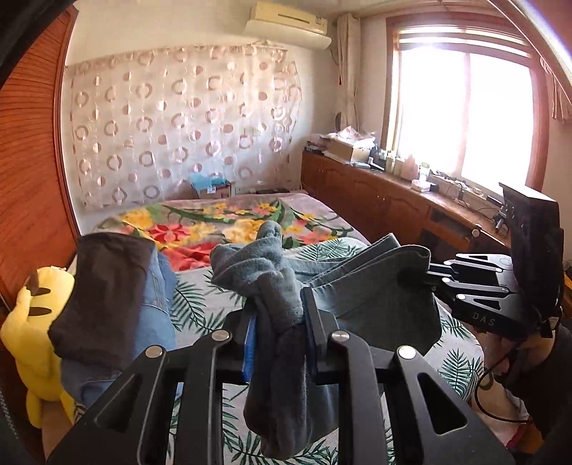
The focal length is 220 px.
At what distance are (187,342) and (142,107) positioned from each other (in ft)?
6.309

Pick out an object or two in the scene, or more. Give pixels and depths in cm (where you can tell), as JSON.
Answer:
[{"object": "yellow plush toy", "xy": [35, 322]}, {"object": "pants", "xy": [371, 286], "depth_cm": 15.9}, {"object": "dark cloth", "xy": [99, 300], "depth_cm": 18.5}, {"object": "bed", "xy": [461, 361]}]

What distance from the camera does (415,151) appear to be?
146.1 centimetres

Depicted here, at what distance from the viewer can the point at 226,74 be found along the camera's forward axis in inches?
58.54

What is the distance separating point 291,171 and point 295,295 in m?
2.232

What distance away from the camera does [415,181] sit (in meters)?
1.265

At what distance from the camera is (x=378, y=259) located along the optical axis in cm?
17.1

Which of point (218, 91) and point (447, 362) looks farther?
point (218, 91)

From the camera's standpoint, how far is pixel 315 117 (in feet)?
6.619

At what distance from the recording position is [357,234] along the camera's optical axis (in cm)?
114.5

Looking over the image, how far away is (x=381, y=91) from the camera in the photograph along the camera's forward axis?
1511mm

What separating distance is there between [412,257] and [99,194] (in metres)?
2.225

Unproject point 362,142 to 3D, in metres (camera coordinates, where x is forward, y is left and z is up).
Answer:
(1.672, -0.700, 0.854)

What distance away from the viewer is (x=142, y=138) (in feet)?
4.773

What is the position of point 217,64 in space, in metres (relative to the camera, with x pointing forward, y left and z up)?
(1.399, 0.550, 1.537)

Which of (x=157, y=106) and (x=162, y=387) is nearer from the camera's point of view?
(x=162, y=387)

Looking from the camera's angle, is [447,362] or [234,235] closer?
[447,362]

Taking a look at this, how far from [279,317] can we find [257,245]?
4.3cm
